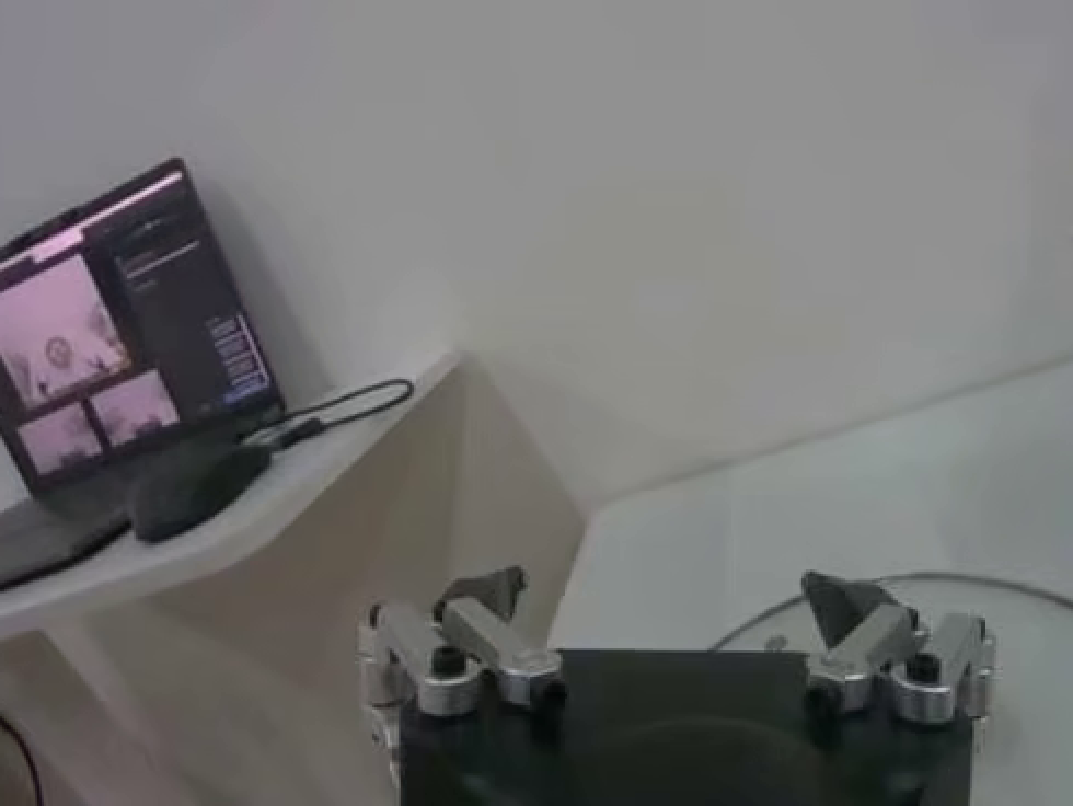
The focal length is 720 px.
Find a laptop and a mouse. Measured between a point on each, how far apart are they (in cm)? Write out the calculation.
Laptop: at (97, 323), depth ≈ 73.0 cm
Mouse: at (189, 487), depth ≈ 44.7 cm
Offset in the image plane ≈ 30.5 cm
Depth offset = 73.0 − 44.7 = 28.3 cm
Straight-line distance = √(offset in the image plane² + depth offset²) = √(30.5² + 28.3²) = 41.6 cm
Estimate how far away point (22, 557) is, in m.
0.510
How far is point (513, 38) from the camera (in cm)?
61.4
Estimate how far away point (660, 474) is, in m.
0.734
